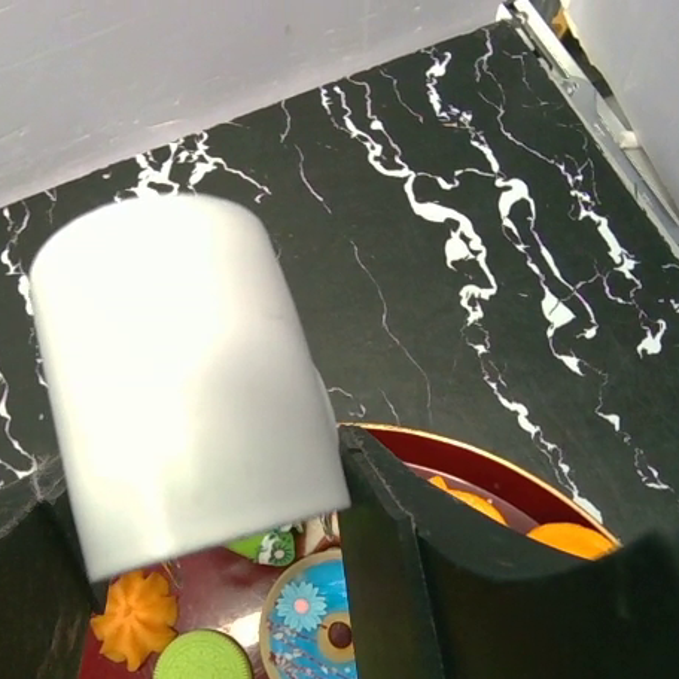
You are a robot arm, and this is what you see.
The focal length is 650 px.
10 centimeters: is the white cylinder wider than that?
no
